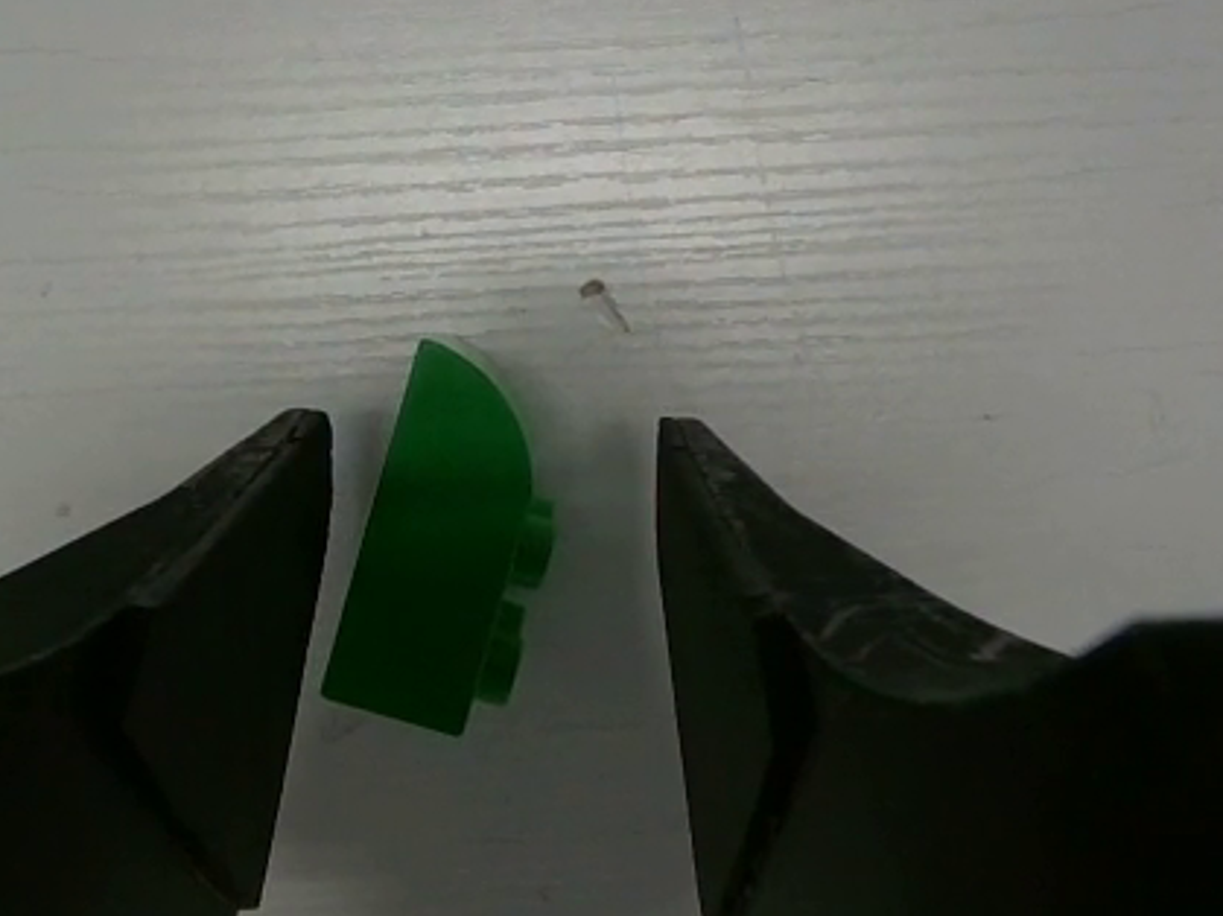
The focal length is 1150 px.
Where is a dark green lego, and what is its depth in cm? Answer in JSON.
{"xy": [445, 546], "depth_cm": 15.1}
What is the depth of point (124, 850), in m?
0.077
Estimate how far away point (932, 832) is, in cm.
5.3
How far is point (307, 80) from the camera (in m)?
0.175
